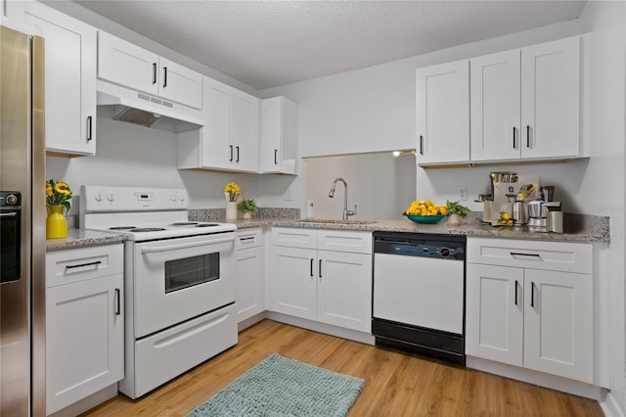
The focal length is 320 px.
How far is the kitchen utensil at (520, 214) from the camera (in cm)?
235.5
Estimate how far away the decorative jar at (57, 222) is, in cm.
181.2
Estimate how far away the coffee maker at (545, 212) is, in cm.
220.5
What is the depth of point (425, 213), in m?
2.650
